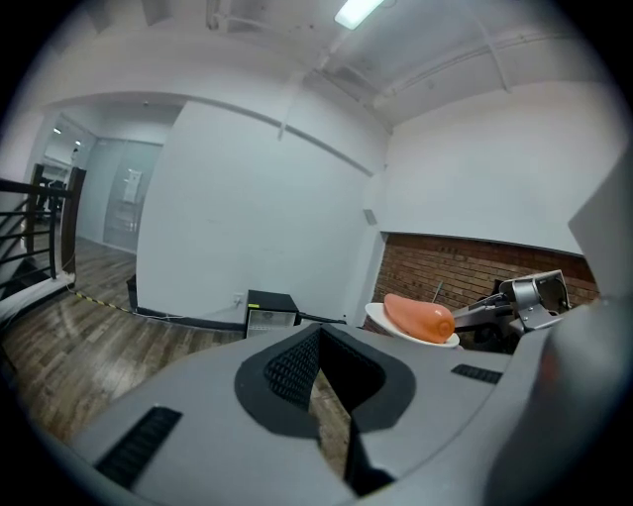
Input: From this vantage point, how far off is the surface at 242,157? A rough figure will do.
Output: about 112 cm
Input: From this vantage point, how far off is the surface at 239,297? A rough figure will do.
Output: about 132 cm
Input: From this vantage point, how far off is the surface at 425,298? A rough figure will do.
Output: about 124 cm
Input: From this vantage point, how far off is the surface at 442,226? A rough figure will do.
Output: about 111 cm
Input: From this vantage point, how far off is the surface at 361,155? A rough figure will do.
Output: about 157 cm
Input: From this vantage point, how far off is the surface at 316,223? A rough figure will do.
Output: about 153 cm
